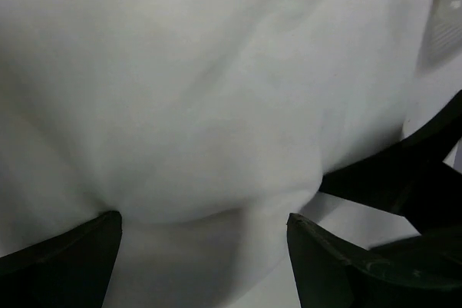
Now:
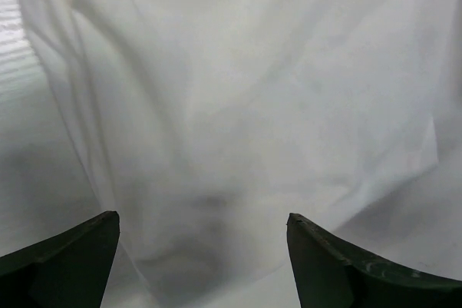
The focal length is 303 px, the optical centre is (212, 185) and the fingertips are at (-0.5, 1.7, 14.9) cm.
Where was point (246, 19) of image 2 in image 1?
[170, 8]
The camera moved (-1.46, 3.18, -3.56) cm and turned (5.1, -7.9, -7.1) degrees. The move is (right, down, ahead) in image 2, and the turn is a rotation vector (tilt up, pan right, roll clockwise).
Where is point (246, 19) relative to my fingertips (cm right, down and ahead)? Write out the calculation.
In image 1: (170, 8)
Lens distortion: small
Without the rotation = (170, 8) rotated by (-5.1, 7.9, 7.1) degrees = (232, 42)
Disparity in y = 42 - 19 = 23 px
Pixels from centre = 42 - 185 = -143 px
Depth = (focal length · move down - pixels from centre · move ahead) / disparity = (303 · 3.18 - (-143) · (-3.56)) / 23 = (963.54 - 509.08) / 23 = 454.46 / 23 = 19.8 cm
Right of the camera = (x - centre x) · depth / focal length = (246 - 212) · 19.8 / 303 = 2.2 cm
Down from the camera = (y - centre y) · depth / focal length = (19 - 185) · 19.8 / 303 = -10.8 cm
From the fingertips = (right, down, depth) - fingertips = (2.2, -10.8, 19.8) - (-0.5, 1.7, 14.9) = (2.7, -12.5, 4.9) cm
Between the fingers? no
